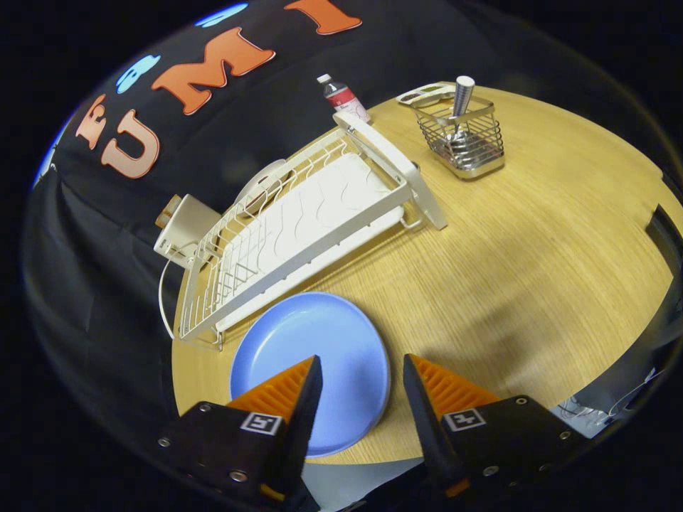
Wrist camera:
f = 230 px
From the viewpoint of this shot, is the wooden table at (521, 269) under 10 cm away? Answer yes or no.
No
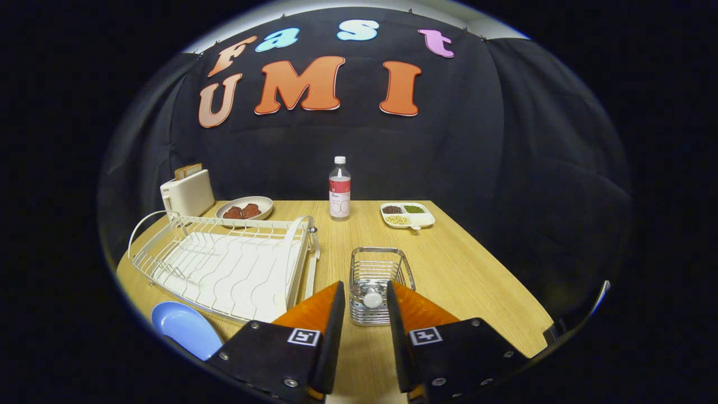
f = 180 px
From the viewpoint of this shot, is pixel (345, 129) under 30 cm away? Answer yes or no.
No
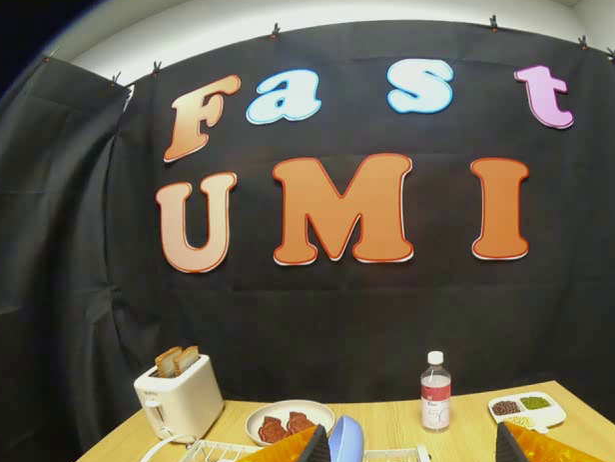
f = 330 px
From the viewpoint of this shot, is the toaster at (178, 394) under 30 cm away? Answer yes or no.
No
